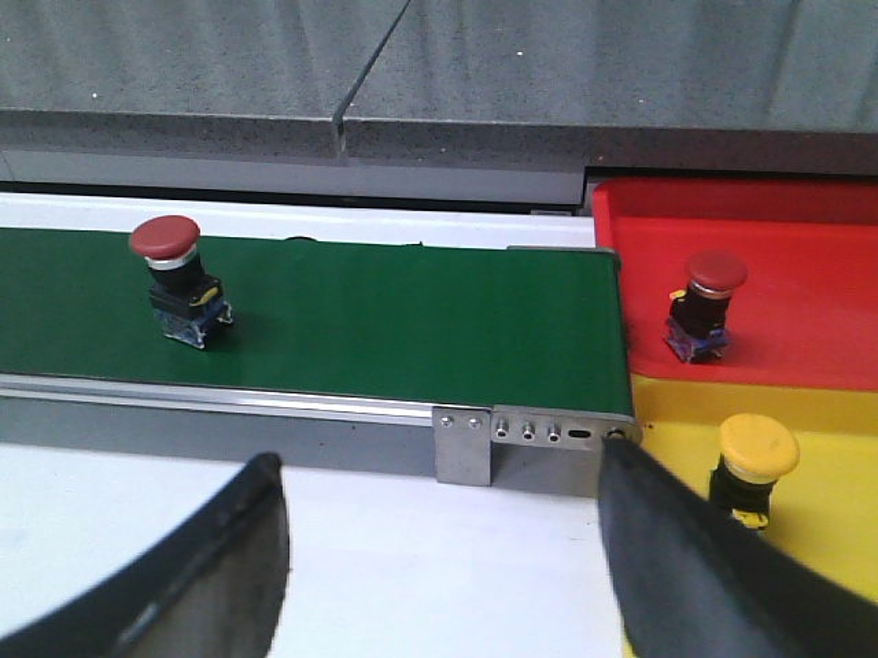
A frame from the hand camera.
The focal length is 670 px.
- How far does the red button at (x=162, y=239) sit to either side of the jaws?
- left by 15.8 centimeters
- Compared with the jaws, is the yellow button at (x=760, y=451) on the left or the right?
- right
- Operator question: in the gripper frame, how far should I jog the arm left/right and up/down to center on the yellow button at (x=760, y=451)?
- right by 15.5 centimeters and down by 11.0 centimeters
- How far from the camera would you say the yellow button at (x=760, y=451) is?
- roughly 33.4 centimeters
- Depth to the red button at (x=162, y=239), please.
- roughly 38.2 centimeters
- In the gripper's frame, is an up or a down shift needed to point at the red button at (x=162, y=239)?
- down
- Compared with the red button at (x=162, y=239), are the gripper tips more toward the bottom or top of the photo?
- bottom
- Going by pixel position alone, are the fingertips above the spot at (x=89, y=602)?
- yes
